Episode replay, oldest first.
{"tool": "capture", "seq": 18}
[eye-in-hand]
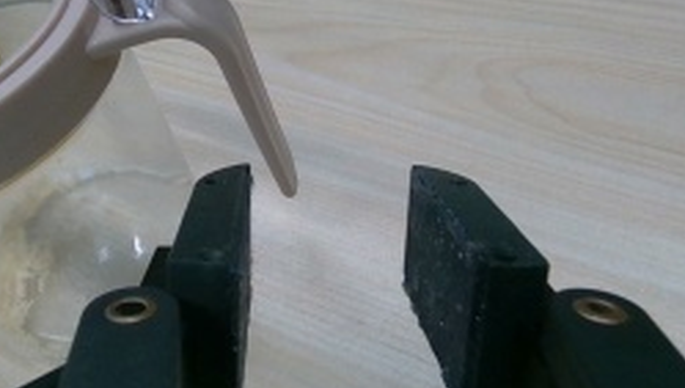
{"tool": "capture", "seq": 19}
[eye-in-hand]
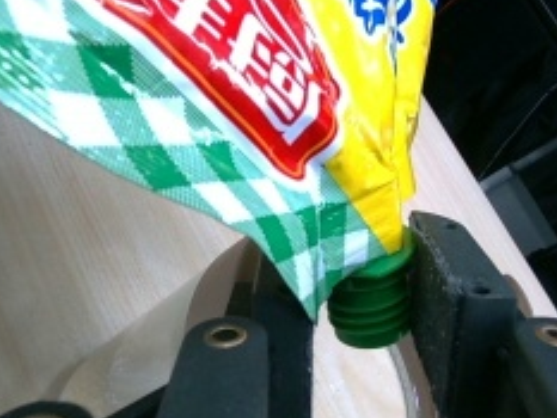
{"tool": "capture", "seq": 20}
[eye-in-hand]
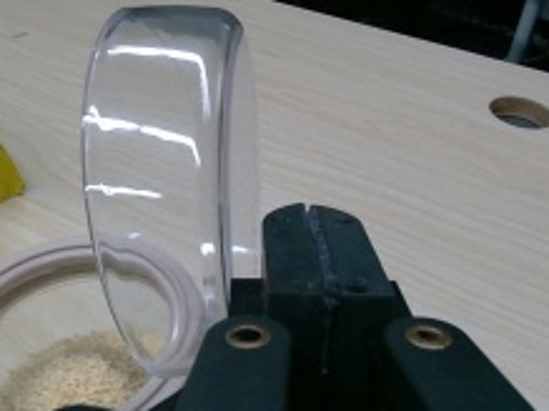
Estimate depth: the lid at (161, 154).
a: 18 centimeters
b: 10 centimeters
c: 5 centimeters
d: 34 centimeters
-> b
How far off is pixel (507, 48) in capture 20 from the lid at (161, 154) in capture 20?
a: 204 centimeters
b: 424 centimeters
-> a
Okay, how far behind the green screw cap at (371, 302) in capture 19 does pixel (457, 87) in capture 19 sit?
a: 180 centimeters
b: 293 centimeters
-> a
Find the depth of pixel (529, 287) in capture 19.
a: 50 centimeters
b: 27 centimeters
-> a
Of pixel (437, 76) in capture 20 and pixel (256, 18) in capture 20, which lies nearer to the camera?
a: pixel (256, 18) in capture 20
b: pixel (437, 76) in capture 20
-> b
